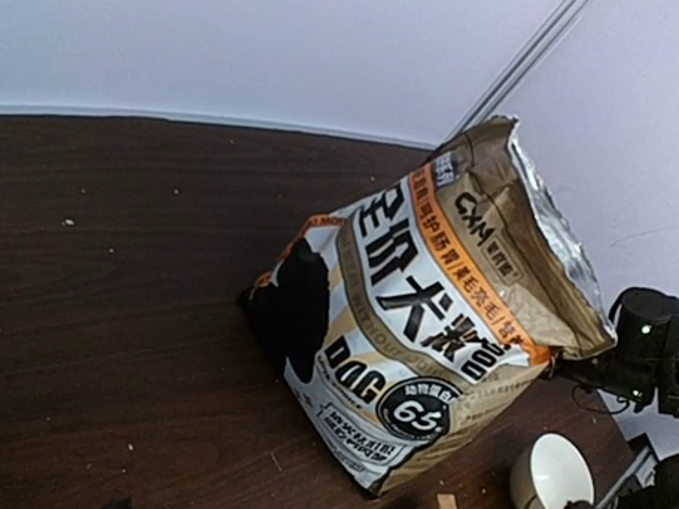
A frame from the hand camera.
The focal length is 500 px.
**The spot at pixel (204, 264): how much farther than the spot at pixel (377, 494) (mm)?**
86 millimetres

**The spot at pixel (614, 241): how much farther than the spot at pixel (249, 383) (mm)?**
348 millimetres

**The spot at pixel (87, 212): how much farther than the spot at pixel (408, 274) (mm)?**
161 millimetres

